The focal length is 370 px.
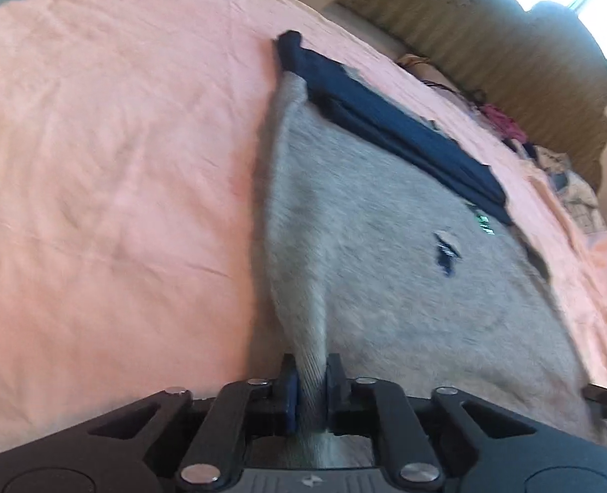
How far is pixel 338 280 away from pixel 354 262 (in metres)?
0.021

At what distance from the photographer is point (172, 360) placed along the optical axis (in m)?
0.123

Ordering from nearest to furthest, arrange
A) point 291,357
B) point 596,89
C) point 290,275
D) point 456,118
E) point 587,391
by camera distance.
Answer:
1. point 291,357
2. point 290,275
3. point 587,391
4. point 456,118
5. point 596,89

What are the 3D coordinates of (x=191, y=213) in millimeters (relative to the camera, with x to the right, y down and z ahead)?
(-52, -16, 170)

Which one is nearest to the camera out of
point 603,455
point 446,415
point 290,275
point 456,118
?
point 603,455

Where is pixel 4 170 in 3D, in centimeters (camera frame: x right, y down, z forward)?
(-13.0, -3.6, 12.4)

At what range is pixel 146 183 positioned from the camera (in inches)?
6.50

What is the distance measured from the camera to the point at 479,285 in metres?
0.267

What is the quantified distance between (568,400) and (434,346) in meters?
0.173

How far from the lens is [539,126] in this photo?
5.098ft

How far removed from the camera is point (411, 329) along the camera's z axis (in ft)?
0.617

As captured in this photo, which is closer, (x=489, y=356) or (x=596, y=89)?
(x=489, y=356)

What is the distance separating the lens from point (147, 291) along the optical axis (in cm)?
13.4

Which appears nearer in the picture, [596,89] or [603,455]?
[603,455]

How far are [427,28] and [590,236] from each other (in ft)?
3.331

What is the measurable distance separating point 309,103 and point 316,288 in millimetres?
211

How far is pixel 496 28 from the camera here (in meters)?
1.247

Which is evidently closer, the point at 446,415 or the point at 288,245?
the point at 446,415

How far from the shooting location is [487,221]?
378 millimetres

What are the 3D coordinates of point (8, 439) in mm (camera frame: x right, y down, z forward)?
(-88, 54, 74)

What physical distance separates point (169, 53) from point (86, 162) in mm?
150

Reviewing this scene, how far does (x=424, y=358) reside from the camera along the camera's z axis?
180 mm

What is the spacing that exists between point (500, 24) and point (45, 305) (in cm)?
174.8
